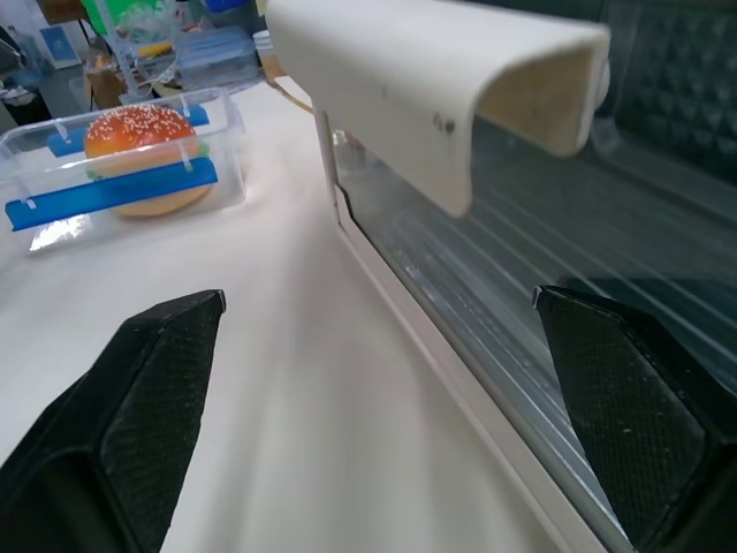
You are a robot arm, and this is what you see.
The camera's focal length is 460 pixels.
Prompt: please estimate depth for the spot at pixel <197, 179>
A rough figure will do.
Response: 0.35 m

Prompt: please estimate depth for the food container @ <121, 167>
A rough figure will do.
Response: 0.34 m

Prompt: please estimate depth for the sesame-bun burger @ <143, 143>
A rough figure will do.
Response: 0.35 m

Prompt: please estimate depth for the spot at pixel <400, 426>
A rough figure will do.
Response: 0.20 m

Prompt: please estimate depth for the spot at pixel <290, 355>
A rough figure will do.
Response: 0.24 m

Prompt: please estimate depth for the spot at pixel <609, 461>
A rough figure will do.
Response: 0.07 m

